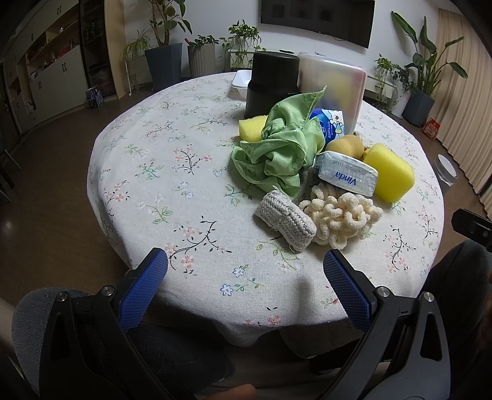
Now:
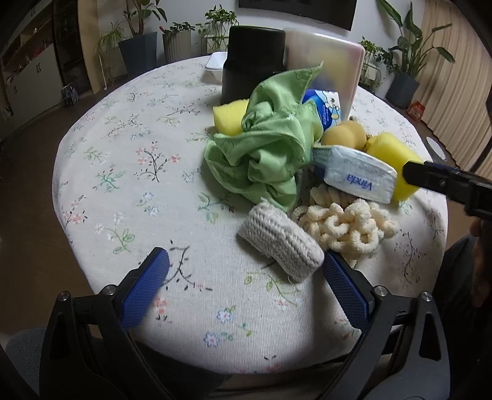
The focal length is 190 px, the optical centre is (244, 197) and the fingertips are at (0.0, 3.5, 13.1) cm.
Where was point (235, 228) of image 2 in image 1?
[252, 210]
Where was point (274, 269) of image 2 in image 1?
[280, 241]
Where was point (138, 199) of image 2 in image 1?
[176, 186]
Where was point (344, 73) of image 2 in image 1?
[348, 94]
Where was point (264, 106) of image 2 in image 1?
[279, 121]
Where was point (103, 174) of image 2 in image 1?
[144, 165]
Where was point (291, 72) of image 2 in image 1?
[300, 95]
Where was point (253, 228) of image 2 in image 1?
[266, 207]
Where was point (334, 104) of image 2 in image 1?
[338, 121]
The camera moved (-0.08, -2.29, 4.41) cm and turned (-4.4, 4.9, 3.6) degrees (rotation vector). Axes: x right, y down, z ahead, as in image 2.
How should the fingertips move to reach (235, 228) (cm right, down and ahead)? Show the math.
In image 1: (252, 210)
Lens distortion: small
With the camera's turn undone = (252, 210) rotated by (4.4, -4.9, -3.6) degrees = (236, 195)
Shift in y = 195 − 228 = -33 px
Pixels from centre = 195 − 197 = -2 px
Depth = (focal length × move down − pixels from centre × move ahead) / shift = (190 × (-2.29) − (-2) × 4.41) / (-33) = (-435.1 − (-8.82)) / (-33) = -426.28 / (-33) = 12.9 cm
Right of the camera = (x − centre x) × depth / focal length = (235 − 244) × 12.9 / 190 = -0.6 cm
Down from the camera = (y − centre y) × depth / focal length = (228 − 197) × 12.9 / 190 = 2.1 cm
From the fingertips = (right, down, depth) − fingertips = (-0.6, 2.1, 12.9) − (0.0, 3.5, 13.1) = (-0.6, -1.4, -0.2) cm
Between the fingers? maybe
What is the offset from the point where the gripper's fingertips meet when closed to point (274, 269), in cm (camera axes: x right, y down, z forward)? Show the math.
In image 1: (280, 241)
Lens distortion: small
With the camera's turn undone = (280, 241) rotated by (4.4, -4.9, -3.6) degrees = (265, 224)
Shift in y = 224 − 269 = -45 px
Pixels from centre = 224 − 197 = 27 px
Depth = (focal length × move down − pixels from centre × move ahead) / shift = (190 × (-2.29) − 27 × 4.41) / (-45) = (-435.1 − 119.07) / (-45) = -554.17 / (-45) = 12.3 cm
Right of the camera ≈ 2.1 cm
Down from the camera ≈ 5.0 cm
From the fingertips = (right, down, depth) − fingertips = (2.1, 5.0, 12.3) − (0.0, 3.5, 13.1) = (2.1, 1.5, -0.8) cm
Between the fingers? maybe
